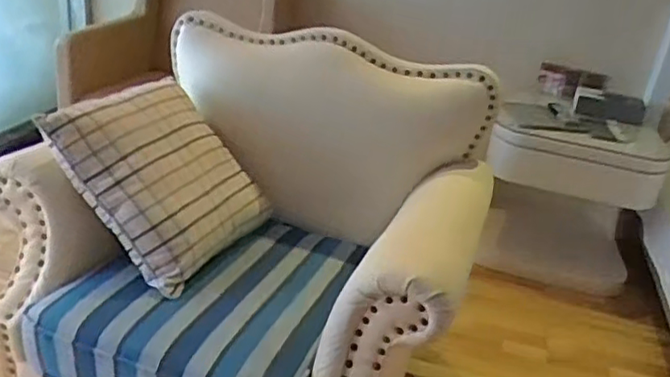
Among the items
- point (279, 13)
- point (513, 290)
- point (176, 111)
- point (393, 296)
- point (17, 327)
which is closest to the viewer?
point (393, 296)

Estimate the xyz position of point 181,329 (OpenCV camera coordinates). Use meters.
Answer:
(-0.296, 0.271, 1.259)

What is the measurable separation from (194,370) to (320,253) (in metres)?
0.493

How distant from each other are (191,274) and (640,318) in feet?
5.177

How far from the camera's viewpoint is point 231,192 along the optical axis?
1549 mm

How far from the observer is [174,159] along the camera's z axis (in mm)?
1468

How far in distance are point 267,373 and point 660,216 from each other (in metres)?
1.821

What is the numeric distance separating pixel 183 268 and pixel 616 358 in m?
1.358

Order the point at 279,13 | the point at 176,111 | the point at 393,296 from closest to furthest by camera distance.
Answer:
the point at 393,296, the point at 176,111, the point at 279,13

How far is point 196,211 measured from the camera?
56.96 inches

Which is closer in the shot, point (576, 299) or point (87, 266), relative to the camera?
point (87, 266)

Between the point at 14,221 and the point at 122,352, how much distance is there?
47.7 cm

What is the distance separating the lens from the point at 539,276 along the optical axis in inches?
90.66

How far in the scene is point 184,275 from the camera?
1.357 m

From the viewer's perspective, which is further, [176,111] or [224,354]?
[176,111]

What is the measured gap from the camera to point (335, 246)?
5.362 feet

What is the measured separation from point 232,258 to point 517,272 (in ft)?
4.047

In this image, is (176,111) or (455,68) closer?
(176,111)

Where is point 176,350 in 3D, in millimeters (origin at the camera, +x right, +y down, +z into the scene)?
(-295, 303, 1217)

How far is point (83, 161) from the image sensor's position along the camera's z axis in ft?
4.518

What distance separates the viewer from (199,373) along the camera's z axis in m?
1.151

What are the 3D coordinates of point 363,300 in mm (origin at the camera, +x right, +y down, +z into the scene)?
(51, 200, 1152)

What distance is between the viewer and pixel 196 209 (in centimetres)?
145.4
